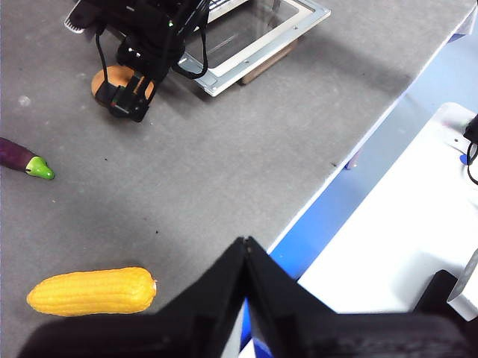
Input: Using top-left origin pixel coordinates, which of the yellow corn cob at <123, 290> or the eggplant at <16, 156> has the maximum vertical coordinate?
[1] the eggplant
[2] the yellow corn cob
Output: 2
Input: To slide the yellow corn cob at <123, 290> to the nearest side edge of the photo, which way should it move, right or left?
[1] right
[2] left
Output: 2
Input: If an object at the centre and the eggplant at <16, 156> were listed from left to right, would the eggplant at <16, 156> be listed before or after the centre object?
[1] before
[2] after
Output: 1
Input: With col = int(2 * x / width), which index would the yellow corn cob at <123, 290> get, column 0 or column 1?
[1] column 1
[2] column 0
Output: 2
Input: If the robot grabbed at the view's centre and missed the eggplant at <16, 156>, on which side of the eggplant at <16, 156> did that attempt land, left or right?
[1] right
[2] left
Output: 1
